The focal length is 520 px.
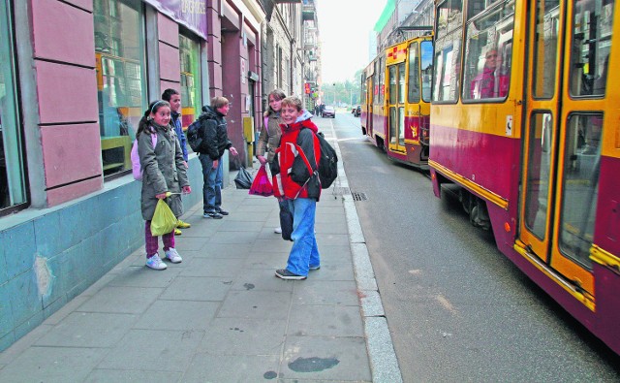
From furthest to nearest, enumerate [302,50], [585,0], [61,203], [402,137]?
1. [302,50]
2. [402,137]
3. [61,203]
4. [585,0]

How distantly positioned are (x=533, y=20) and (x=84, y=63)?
3897 mm

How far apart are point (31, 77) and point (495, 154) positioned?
4082mm

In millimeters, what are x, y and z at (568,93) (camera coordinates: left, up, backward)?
(-1812, 687, -3650)

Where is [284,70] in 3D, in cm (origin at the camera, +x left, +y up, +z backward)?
(123, 581, -2494)

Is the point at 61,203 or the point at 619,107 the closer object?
the point at 619,107

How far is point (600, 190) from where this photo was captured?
314cm

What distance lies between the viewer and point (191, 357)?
3.38 metres

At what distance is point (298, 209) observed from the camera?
4.76m

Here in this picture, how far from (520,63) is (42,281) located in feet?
14.0

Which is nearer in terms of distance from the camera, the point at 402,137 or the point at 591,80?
the point at 591,80

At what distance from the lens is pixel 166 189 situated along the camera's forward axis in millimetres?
4898

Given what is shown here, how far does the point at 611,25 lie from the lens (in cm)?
316

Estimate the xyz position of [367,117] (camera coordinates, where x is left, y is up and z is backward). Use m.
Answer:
(-2.37, 3.03, -21.41)

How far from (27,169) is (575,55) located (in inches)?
161

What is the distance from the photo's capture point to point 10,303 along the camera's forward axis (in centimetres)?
350

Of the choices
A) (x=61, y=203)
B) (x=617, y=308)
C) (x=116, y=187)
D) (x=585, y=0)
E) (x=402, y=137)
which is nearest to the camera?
(x=617, y=308)

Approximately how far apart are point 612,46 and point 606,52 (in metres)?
0.17

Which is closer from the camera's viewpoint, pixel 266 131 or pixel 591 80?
pixel 591 80

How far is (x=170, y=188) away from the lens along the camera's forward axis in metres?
5.16

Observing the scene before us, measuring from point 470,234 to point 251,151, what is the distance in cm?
708

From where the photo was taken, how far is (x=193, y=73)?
30.0 feet

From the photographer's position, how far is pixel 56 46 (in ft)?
13.7
